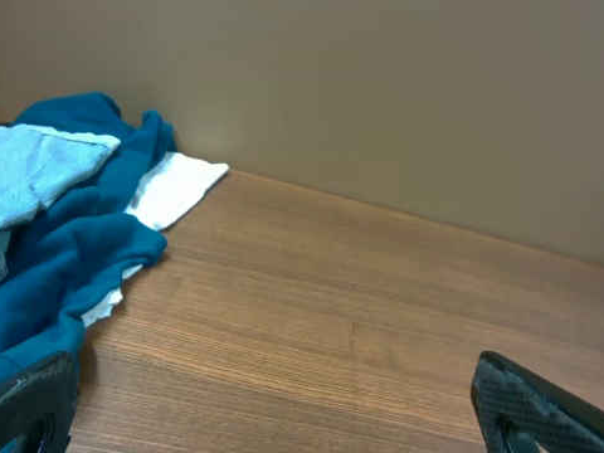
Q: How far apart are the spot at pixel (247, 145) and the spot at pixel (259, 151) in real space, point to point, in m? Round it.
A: 0.02
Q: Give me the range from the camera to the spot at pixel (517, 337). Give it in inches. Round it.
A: 17
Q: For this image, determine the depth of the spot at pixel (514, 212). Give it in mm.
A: 635
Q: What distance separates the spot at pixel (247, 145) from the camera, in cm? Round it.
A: 59
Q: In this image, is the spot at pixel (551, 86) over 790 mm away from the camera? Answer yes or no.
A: No.
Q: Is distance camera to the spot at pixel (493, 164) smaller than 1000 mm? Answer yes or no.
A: Yes.
